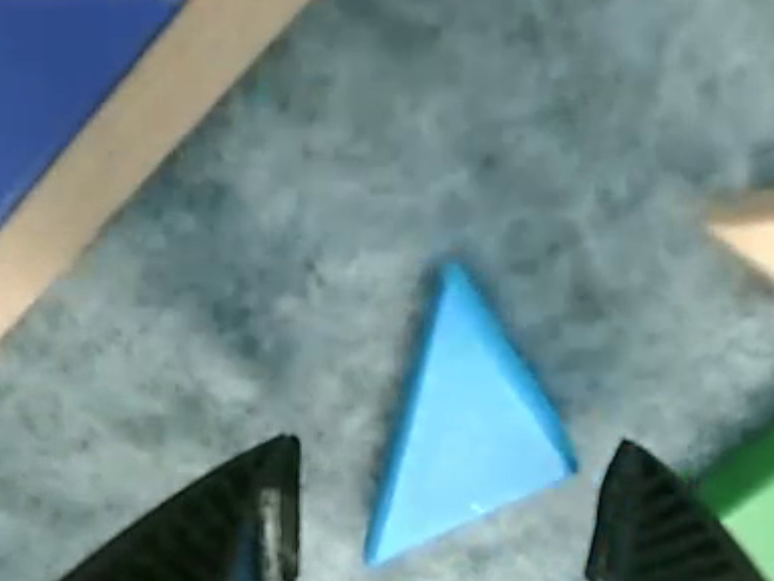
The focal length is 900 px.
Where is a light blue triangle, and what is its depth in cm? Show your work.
Pixel: (479, 445)
Opposite edges: (405, 411), (573, 459)
Apparent size = √((573 − 405)² + (459 − 411)²) = 175 px
True size ≈ 2.4 cm
Depth = focal length × true size ÷ apparent size = 900 × 2.4 ÷ 175 = 12.3 cm
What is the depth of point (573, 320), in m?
0.121
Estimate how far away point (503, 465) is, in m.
0.122
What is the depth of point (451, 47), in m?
0.106
